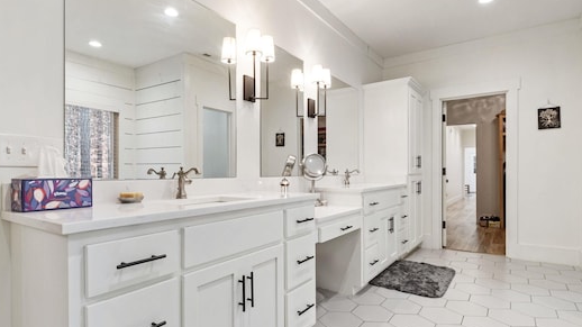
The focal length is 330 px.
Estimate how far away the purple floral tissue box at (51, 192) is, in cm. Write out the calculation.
Endpoints: (10, 194), (92, 194)
Actual size ~ 29.4 cm
Size in pixels = 92 - 10 = 82 px
Distance from the camera = focal length * actual size / size in pixels = 330 * 29.4 / 82 = 118.3 cm
